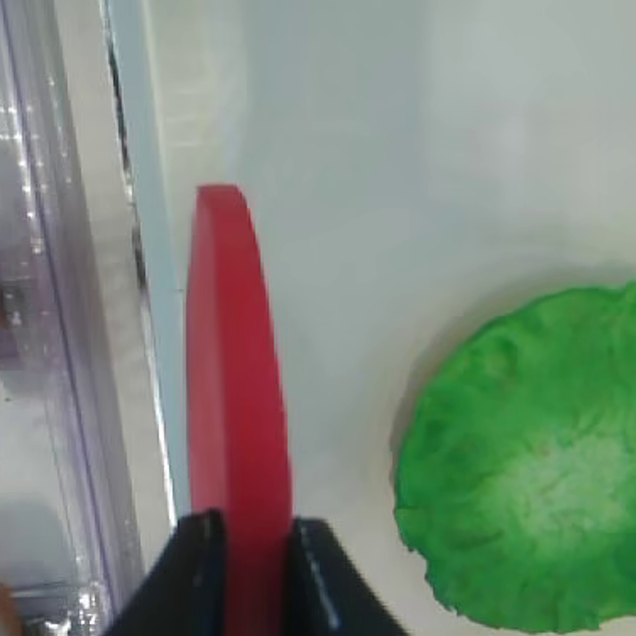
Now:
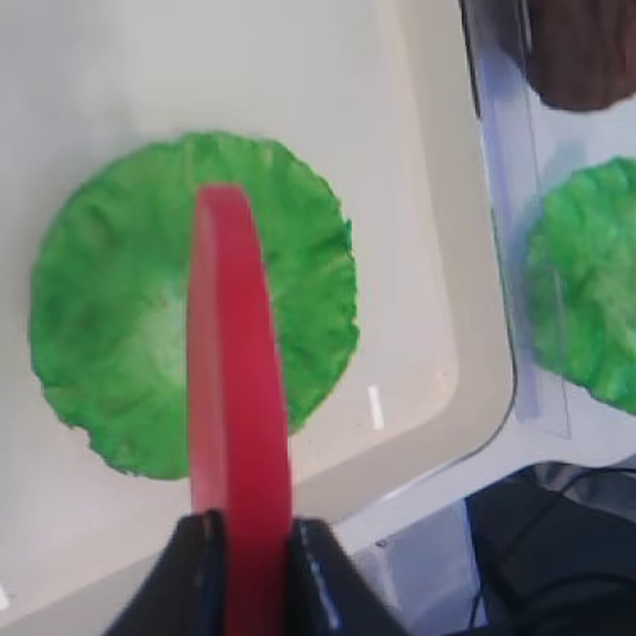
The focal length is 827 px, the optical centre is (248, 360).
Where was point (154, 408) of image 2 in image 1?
[497, 552]
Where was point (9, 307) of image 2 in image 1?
[377, 407]
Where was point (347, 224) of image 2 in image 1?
out of view
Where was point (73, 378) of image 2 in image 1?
[428, 503]
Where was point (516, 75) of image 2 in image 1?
out of view
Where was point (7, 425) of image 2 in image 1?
[339, 518]
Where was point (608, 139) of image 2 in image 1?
out of view
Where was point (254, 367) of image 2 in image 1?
moved
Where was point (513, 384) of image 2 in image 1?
out of view
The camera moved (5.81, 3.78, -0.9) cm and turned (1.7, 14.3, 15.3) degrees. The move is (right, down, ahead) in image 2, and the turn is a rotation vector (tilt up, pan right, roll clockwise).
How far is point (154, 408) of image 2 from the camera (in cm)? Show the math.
Same point in image 1: (497, 552)
Lens distortion: small
With the camera's turn undone = (497, 552) rotated by (-1.7, -14.3, -15.3) degrees = (329, 525)
Shift in x = 329 - 154 = 175 px
Pixels from centre = 329 - 248 = 81 px
Depth = (focal length · move right - pixels from centre · move ahead) / shift = (827 · 5.81 - 81 · (-0.9)) / 175 = (4804.87 - (-72.9)) / 175 = 4877.77 / 175 = 27.9 cm
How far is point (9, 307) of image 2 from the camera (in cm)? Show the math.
Same point in image 1: (377, 407)
Lens distortion: small
With the camera's turn undone = (377, 407) rotated by (-1.7, -14.3, -15.3) degrees = (183, 423)
Shift in x = 183 - 9 = 174 px
Pixels from centre = 183 - 248 = -65 px
Depth = (focal length · move right - pixels from centre · move ahead) / shift = (827 · 5.81 - (-65) · (-0.9)) / 174 = (4804.87 - 58.5) / 174 = 4746.37 / 174 = 27.3 cm
